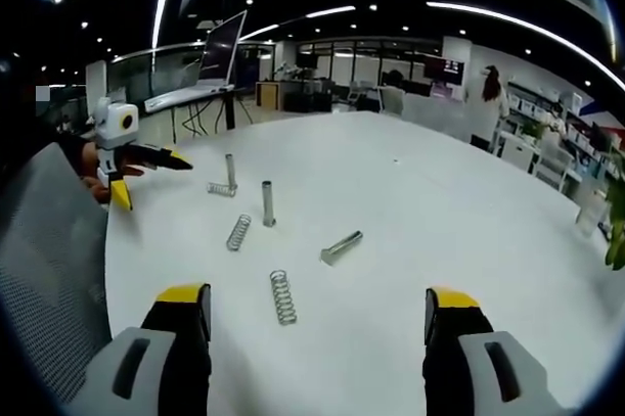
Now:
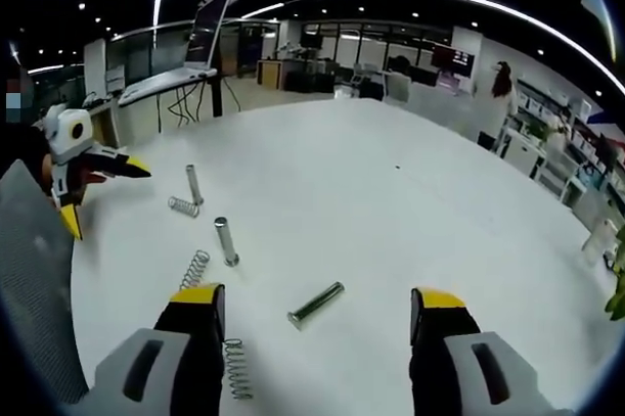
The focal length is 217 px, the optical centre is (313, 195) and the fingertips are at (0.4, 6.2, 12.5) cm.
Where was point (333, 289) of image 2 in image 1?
[355, 235]
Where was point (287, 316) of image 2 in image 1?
[321, 252]
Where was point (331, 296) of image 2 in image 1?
[354, 240]
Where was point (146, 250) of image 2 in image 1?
[190, 222]
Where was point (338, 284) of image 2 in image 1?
[358, 232]
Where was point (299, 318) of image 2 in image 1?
[331, 253]
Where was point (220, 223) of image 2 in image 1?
[266, 184]
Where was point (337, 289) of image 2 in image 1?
[358, 235]
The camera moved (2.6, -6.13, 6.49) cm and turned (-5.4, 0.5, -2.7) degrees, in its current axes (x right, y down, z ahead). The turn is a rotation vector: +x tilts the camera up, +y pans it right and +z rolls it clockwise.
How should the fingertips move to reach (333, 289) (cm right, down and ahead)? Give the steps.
Match in image 1: (355, 235)
Lens distortion: too large to triangulate
Estimated depth ~ 18.6 cm
Right of the camera ~ 1.9 cm
Down from the camera ~ 8.8 cm
From the fingertips = (right, down, depth) - fingertips = (1.9, 8.8, 18.6) - (0.4, 6.2, 12.5) = (1.5, 2.6, 6.1) cm
Would the fingertips close on that exact spot? no
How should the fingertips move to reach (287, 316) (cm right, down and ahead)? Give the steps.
Match in image 1: (321, 252)
Lens distortion: too large to triangulate
Estimated depth ~ 16.5 cm
Right of the camera ~ -2.2 cm
Down from the camera ~ 10.5 cm
From the fingertips = (right, down, depth) - fingertips = (-2.2, 10.5, 16.5) - (0.4, 6.2, 12.5) = (-2.6, 4.3, 4.0) cm
Would the fingertips close on that exact spot? no
